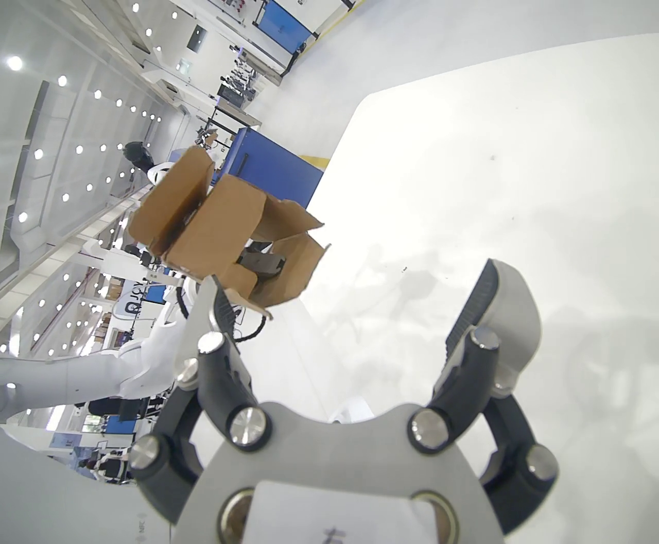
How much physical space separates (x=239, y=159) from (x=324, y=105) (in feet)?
6.780

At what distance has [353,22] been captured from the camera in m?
3.153

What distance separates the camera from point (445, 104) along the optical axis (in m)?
0.460

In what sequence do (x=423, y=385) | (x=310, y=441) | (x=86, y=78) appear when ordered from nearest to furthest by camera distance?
1. (x=310, y=441)
2. (x=423, y=385)
3. (x=86, y=78)

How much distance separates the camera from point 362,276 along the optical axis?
1.580ft

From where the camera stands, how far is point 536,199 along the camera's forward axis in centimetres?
29.1

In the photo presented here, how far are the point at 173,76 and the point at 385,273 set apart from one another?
6.949m

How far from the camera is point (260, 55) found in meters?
4.397

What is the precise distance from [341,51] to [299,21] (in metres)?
1.721

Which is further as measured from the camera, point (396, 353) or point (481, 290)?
point (396, 353)

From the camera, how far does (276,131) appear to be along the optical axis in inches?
160.43

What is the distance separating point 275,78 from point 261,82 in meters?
0.453

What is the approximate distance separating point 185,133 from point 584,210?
677.0cm

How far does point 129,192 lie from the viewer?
17.997 feet

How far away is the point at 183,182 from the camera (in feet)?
0.532

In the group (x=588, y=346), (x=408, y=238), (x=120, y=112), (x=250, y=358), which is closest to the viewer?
(x=588, y=346)

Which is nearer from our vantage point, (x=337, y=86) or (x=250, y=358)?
(x=250, y=358)

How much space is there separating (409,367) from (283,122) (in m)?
4.389

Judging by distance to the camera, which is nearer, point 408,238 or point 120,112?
point 408,238

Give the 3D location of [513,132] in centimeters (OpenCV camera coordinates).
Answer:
(24.6, -17.9, 33.9)

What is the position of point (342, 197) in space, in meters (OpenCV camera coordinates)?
(0.014, -0.161, 0.636)

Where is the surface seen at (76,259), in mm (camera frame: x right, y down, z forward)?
(-5483, -13, 4741)

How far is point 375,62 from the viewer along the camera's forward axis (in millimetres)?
2289
